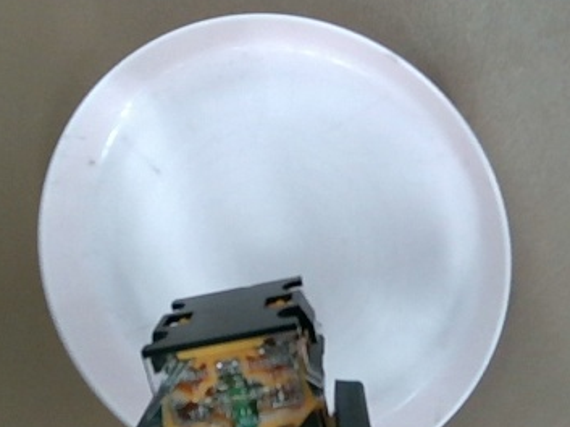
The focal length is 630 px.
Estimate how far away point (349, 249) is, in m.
0.245
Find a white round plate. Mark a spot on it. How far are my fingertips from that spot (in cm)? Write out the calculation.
Where the fingertips would meet: at (264, 419), depth ≈ 16.4 cm
White round plate: at (257, 147), depth ≈ 24.7 cm
Ahead = object depth - fingertip depth = 24.7 - 16.4 = 8.3 cm
Right of the fingertips ≈ -0.8 cm
Down from the fingertips ≈ -7.7 cm
Total distance = sqrt(ahead^2 + right^2 + down^2) = sqrt(8.3^2 + (-0.8)^2 + (-7.7)^2) = 11.3 cm
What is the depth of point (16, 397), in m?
0.291
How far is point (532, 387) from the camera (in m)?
0.246
